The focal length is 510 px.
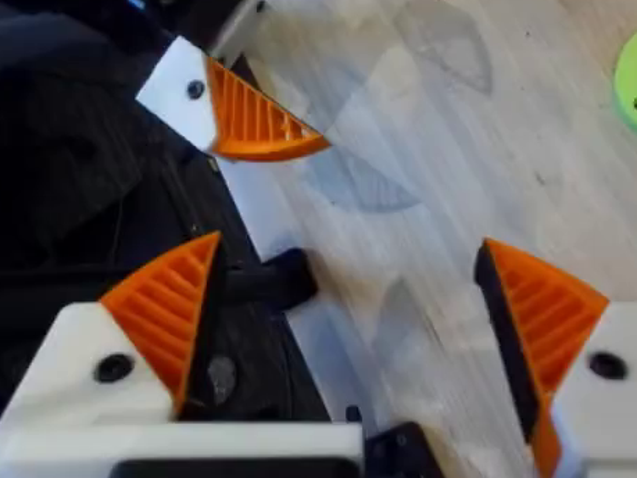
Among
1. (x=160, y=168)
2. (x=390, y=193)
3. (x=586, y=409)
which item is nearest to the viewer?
(x=586, y=409)

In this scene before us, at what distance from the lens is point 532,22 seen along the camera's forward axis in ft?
1.218

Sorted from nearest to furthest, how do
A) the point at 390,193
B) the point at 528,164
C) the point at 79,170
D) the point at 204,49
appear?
1. the point at 204,49
2. the point at 528,164
3. the point at 390,193
4. the point at 79,170

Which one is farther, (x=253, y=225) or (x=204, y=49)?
(x=253, y=225)

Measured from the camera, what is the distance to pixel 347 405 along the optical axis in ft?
1.393

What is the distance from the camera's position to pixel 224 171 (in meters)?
0.485

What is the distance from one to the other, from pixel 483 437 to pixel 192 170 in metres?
1.253

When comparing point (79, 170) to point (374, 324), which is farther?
point (79, 170)

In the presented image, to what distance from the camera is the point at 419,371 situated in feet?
1.308

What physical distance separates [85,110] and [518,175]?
1.635 meters

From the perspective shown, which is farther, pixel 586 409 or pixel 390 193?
pixel 390 193

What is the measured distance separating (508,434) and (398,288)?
13.5 centimetres

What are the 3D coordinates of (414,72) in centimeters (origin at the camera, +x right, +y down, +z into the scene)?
(7.8, -13.6, 40.9)

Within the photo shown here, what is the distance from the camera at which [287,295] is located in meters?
0.425

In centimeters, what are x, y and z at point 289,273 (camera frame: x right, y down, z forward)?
(-2.4, 2.9, 43.0)

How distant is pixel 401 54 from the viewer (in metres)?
0.413

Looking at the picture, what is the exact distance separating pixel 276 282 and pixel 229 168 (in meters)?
0.130

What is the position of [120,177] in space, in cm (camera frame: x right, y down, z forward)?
(-61.0, -19.2, 161.0)

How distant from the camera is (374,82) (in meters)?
0.423

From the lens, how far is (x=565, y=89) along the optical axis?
360 mm

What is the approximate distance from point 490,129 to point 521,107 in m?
0.027

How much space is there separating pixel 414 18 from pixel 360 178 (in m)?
0.138

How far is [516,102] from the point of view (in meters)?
0.374
